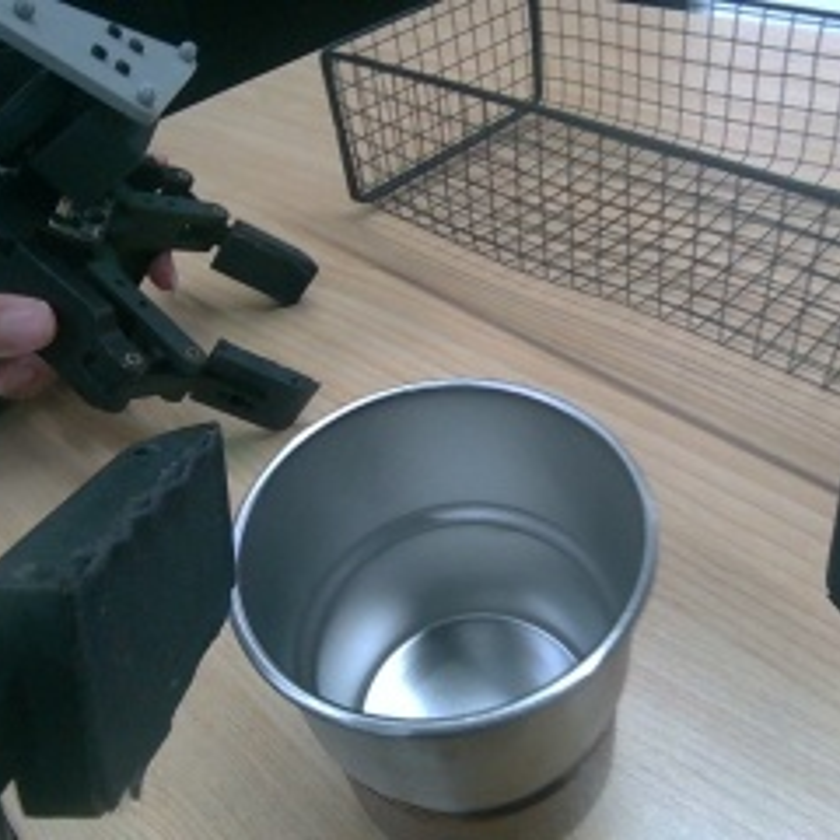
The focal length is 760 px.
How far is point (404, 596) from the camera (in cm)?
20.2
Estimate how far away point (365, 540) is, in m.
0.185
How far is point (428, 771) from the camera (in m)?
0.123
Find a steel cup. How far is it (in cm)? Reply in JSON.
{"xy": [453, 593], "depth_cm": 20.8}
